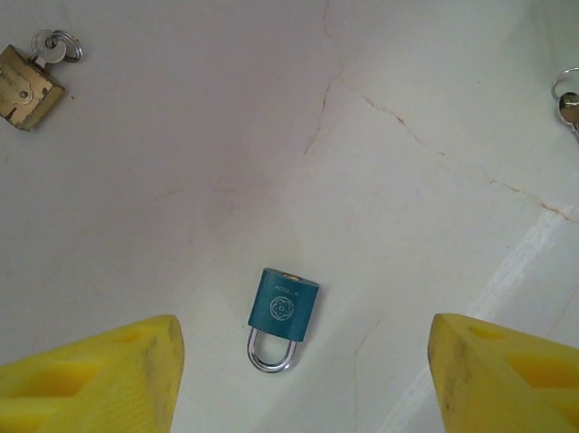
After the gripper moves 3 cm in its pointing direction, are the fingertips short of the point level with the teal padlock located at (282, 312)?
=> Yes
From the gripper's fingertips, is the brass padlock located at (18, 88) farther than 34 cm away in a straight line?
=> No
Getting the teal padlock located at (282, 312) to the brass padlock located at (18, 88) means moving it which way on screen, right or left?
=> Left
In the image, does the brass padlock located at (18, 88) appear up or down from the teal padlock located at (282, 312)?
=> Up
